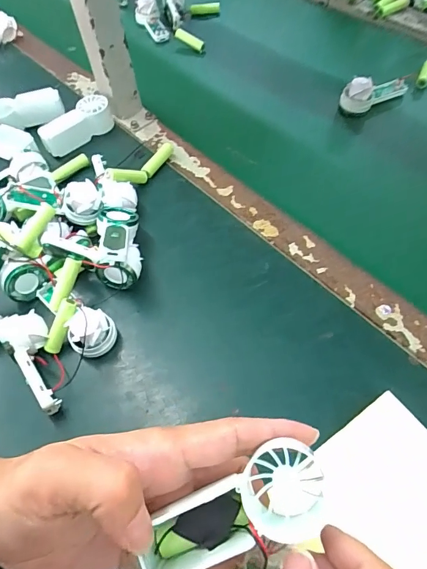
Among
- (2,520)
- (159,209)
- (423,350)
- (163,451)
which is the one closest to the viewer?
(2,520)

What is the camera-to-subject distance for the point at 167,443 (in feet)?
0.64

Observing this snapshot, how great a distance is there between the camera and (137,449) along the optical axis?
0.19 m

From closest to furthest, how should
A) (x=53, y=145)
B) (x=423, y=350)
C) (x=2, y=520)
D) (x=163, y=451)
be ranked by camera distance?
1. (x=2, y=520)
2. (x=163, y=451)
3. (x=423, y=350)
4. (x=53, y=145)

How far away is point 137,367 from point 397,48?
595mm

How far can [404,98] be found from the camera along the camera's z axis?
54.9 centimetres

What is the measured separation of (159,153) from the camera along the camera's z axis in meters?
0.50

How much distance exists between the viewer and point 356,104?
1.720ft

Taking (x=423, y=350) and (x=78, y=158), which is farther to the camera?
(x=78, y=158)

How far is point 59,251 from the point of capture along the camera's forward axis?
1.334 feet

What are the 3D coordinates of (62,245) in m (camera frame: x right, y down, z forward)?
(-0.143, -0.037, 0.387)

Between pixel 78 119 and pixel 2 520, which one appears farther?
pixel 78 119

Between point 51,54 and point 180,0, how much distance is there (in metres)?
0.25

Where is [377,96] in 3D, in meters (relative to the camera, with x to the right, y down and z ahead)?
(0.213, -0.243, 0.531)

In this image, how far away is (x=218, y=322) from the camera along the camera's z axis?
388 millimetres

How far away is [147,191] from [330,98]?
0.918 feet

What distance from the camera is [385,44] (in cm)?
62.8

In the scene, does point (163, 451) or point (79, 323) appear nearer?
point (163, 451)

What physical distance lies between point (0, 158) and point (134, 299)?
1.029 feet

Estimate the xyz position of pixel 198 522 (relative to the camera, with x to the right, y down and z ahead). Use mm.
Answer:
(-7, 114, 196)

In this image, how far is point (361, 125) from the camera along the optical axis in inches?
20.89

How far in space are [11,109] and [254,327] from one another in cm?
45.7

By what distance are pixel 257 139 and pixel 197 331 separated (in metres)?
0.28
